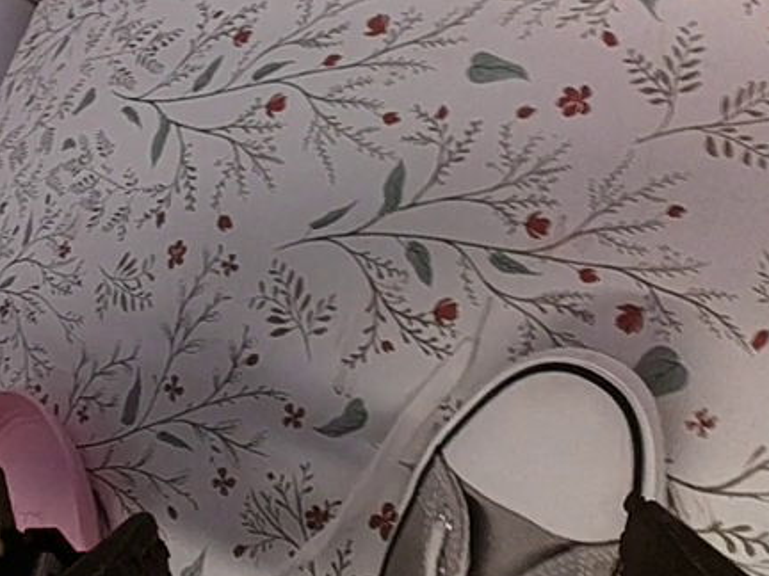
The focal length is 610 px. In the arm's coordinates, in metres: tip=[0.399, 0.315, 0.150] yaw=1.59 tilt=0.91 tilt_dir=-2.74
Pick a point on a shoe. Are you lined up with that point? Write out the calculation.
Shoe: pixel (501, 560)
Where the gripper would land if lowered straight down: (529, 504)
Offset right in the image ≈ -0.009 m
Offset up in the image ≈ -0.019 m
Image right, in the arm's axes = (cos(yaw), sin(yaw)) = (cos(1.59), sin(1.59)) = (-0.019, 1.000)
Image up, in the arm's axes = (-sin(yaw), cos(yaw)) = (-1.000, -0.019)
Move = offset right × image right + offset up × image up = -0.009 × (-0.019, 1.000) + (-0.019) × (-1.000, -0.019) = (0.019, -0.009) m
New position = tip + move = (0.399, 0.315) + (0.019, -0.009) = (0.418, 0.306) m
Distance to move = √(0.019² + (-0.009)²) = 0.021 m
Lined up (within 0.02 m)? 0.021 ≥ 0.02, so no
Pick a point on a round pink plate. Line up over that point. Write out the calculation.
Round pink plate: pixel (11, 431)
Where the gripper would land if lowered straight down: (529, 504)
Offset right in the image ≈ -0.369 m
Offset up in the image ≈ 0.025 m
Image right, in the arm's axes = (cos(yaw), sin(yaw)) = (cos(1.59), sin(1.59)) = (-0.019, 1.000)
Image up, in the arm's axes = (-sin(yaw), cos(yaw)) = (-1.000, -0.019)
Move = offset right × image right + offset up × image up = -0.369 × (-0.019, 1.000) + 0.025 × (-1.000, -0.019) = (-0.018, -0.369) m
New position = tip + move = (0.399, 0.315) + (-0.018, -0.369) = (0.381, -0.054) m
Distance to move = √((-0.018)² + (-0.369)²) = 0.369 m
Lined up already (within 0.02 m)? 0.369 ≥ 0.02, so no
